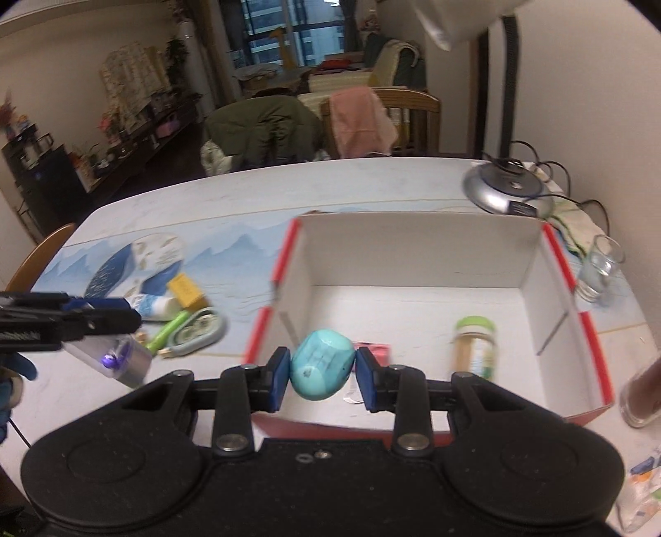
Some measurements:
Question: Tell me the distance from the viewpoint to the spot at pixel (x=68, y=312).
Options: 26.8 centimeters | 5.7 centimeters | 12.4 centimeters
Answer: 12.4 centimeters

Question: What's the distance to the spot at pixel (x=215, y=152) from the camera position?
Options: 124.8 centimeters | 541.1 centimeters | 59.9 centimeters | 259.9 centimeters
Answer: 124.8 centimeters

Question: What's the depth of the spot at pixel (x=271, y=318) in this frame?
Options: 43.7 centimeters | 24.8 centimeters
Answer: 24.8 centimeters

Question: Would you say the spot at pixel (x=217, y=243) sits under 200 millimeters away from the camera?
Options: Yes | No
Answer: No

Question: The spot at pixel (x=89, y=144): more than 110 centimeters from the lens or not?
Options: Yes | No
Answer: Yes

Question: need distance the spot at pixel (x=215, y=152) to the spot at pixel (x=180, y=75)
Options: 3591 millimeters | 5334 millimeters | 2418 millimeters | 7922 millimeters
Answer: 3591 millimeters

